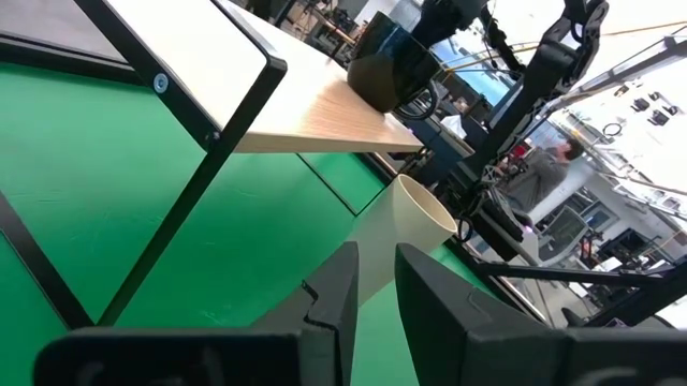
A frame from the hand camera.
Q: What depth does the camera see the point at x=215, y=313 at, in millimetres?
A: 241 millimetres
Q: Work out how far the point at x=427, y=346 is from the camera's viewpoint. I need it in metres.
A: 0.077 metres
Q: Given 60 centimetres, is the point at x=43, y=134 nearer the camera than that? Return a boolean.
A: True
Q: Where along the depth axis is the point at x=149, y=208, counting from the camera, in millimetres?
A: 273 millimetres
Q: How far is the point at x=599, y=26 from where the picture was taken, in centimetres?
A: 54.3 centimetres
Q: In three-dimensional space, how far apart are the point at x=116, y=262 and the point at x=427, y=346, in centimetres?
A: 22.1 centimetres
